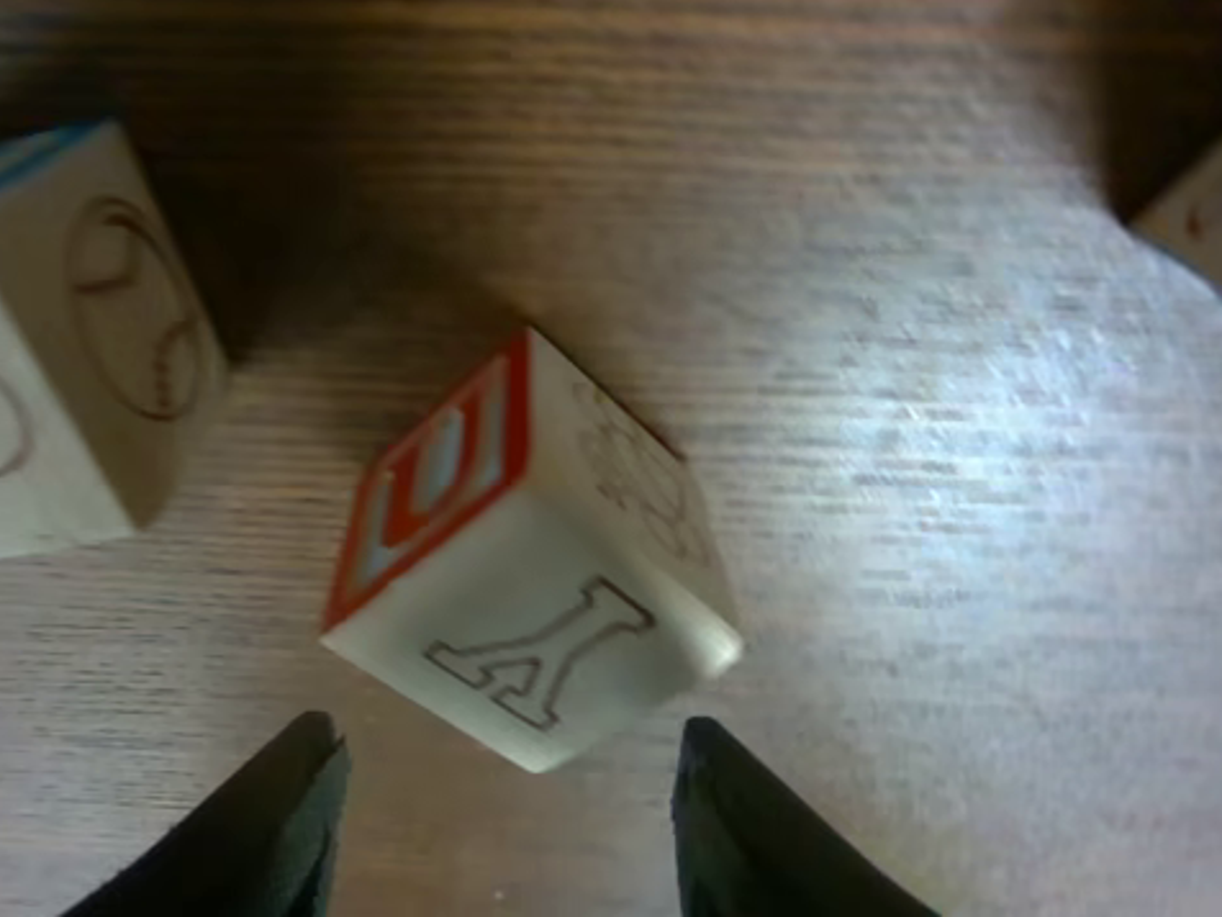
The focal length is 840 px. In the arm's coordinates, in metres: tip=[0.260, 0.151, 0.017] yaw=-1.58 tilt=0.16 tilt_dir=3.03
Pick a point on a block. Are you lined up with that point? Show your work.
Block: pixel (530, 604)
Going straight down, the gripper lands at: (507, 587)
Offset right in the picture ~ 0.003 m
Offset up in the picture ~ 0.028 m (as if seen from straight overhead; perspective puts the point's pixel below the landing spot)
Picture right, in the arm's axes = (cos(yaw), sin(yaw)) = (cos(-1.58), sin(-1.58)) = (-0.009, -1.000)
Picture up, in the arm's axes = (-sin(yaw), cos(yaw)) = (1.000, -0.009)
Move = offset right * picture right + offset up * picture up = 0.003 * (-0.009, -1.000) + 0.028 * (1.000, -0.009) = (0.028, -0.003) m
New position = tip + move = (0.260, 0.151) + (0.028, -0.003) = (0.288, 0.148) m
Length of the move = sqrt(0.028**2 + (-0.003)**2) = 0.028 m
Lined up (within 0.02 m)? 0.028 >= 0.02, so no
